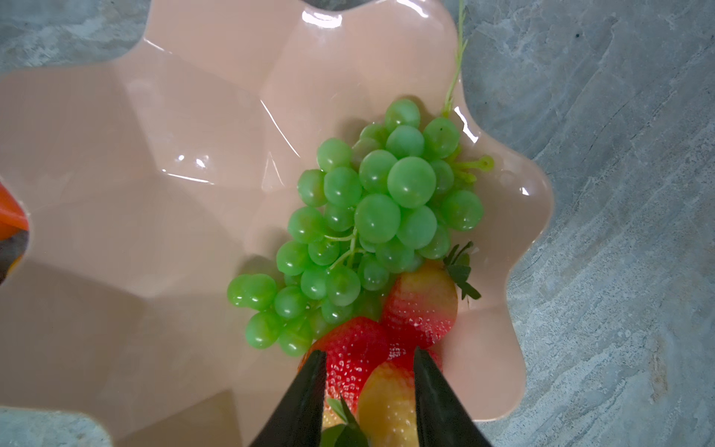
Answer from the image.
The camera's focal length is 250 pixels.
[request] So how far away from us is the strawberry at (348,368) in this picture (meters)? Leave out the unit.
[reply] 0.124
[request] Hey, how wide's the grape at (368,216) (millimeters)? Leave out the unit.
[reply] 18
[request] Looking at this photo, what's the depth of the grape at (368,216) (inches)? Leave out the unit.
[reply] 3.8
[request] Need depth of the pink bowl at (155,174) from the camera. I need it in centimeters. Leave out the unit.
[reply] 13.6
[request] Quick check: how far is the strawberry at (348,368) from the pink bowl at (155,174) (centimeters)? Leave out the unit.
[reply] 14.0
